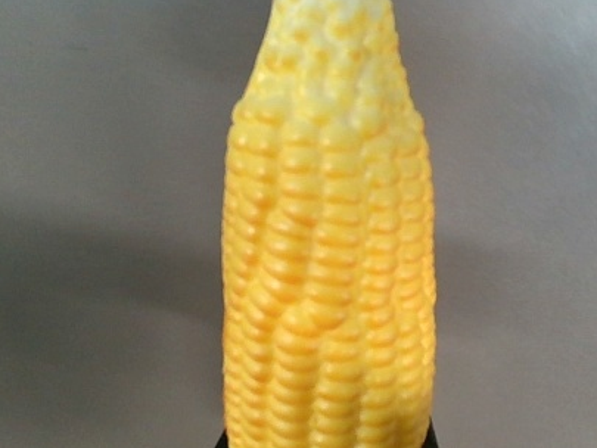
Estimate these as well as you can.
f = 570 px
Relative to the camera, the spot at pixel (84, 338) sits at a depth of 25.5 cm.
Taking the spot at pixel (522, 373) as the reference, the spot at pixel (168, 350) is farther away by 3.5 cm.
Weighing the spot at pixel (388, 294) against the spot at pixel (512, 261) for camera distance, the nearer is the spot at pixel (388, 294).
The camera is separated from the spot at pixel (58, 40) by 20.6 cm.
